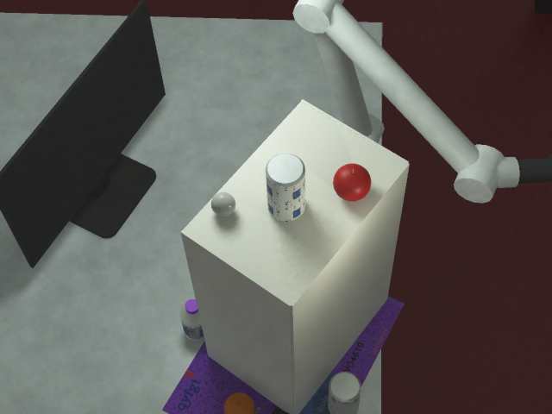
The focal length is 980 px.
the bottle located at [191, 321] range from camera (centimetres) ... 211
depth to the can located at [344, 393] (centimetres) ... 199
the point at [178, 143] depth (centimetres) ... 247
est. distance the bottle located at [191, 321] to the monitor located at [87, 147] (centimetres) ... 46
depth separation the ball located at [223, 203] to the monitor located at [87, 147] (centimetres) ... 53
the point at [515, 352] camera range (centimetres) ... 313
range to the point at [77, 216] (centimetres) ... 236
